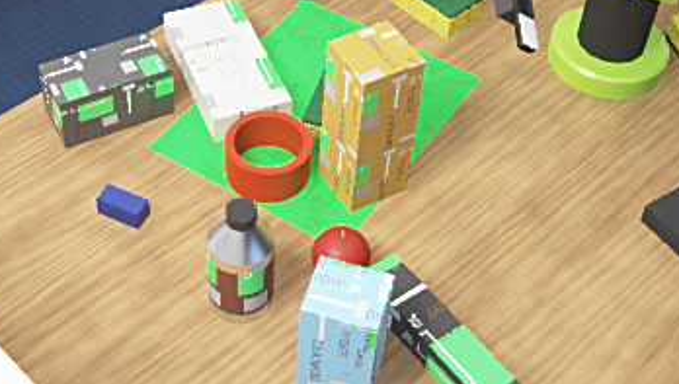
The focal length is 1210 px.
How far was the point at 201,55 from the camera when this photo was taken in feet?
4.576

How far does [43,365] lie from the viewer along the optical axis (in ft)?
3.785

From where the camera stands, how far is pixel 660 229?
129.7 cm

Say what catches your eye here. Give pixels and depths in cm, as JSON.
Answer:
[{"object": "box", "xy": [106, 88], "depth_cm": 130.2}, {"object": "bottle", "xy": [240, 264], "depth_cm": 112.8}]

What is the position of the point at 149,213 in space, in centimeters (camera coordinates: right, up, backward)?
(-20.2, -2.3, -127.8)

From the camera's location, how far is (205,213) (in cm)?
128.9

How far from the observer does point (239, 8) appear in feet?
4.769

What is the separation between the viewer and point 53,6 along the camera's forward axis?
2.505 m

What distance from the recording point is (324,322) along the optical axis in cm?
106.3

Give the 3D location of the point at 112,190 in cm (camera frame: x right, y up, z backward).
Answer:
(-24.0, 0.2, -126.8)

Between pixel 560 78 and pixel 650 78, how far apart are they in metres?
0.104

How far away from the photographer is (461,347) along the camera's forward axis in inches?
45.33
